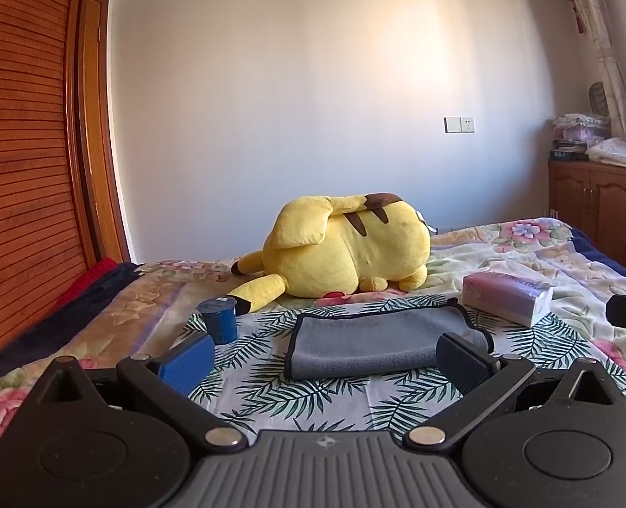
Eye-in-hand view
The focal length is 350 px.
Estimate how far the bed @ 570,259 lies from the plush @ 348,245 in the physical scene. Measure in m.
About 0.65 m apart.

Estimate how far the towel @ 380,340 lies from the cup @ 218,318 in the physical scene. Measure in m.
About 0.26 m apart.

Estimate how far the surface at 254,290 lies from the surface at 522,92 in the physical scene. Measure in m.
About 1.85 m apart.

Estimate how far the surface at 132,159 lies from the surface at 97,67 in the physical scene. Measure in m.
About 0.62 m apart.

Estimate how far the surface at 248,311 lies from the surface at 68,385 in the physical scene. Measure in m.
About 0.61 m apart.

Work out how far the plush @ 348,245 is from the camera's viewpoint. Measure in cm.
Around 76 cm.

